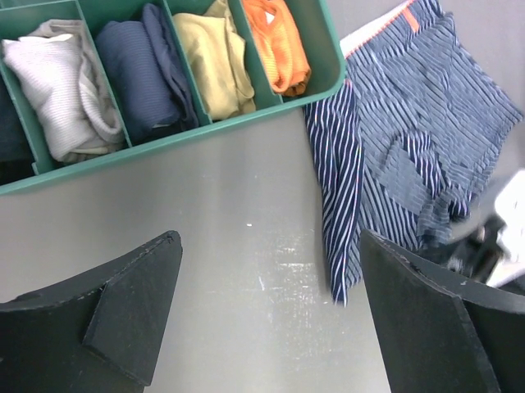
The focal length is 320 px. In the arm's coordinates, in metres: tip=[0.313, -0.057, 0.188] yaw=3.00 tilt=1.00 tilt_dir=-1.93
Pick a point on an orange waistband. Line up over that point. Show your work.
Orange waistband: pixel (408, 17)
Where the gripper would land: (215, 233)
Offset right in the picture ≈ 0.231 m
Offset up in the picture ≈ 0.261 m
Picture right, in the arm's axes = (cos(yaw), sin(yaw)) = (cos(3.00), sin(3.00)) = (-0.990, 0.141)
Picture up, in the arm's axes = (-sin(yaw), cos(yaw)) = (-0.141, -0.990)
Move = offset right × picture right + offset up × picture up = 0.231 × (-0.990, 0.141) + 0.261 × (-0.141, -0.990) = (-0.265, -0.226) m
Goal = tip + move = (0.313, -0.057) + (-0.265, -0.226) = (0.048, -0.283) m
Length of the move = √((-0.265)² + (-0.226)²) = 0.348 m
Lined up before moving (within 0.02 m)? 0.348 ≥ 0.02, so no
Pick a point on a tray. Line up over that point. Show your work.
Tray: pixel (327, 78)
Where the gripper would land: (215, 233)
Offset right in the picture ≈ 0.085 m
Offset up in the picture ≈ 0.134 m
Picture right, in the arm's axes = (cos(yaw), sin(yaw)) = (cos(3.00), sin(3.00)) = (-0.990, 0.141)
Picture up, in the arm's axes = (-sin(yaw), cos(yaw)) = (-0.141, -0.990)
Move = offset right × picture right + offset up × picture up = 0.085 × (-0.990, 0.141) + 0.134 × (-0.141, -0.990) = (-0.103, -0.121) m
Goal = tip + move = (0.313, -0.057) + (-0.103, -0.121) = (0.210, -0.178) m
Length of the move = √((-0.103)² + (-0.121)²) = 0.159 m
Lined up before moving (within 0.02 m)? 0.159 ≥ 0.02, so no
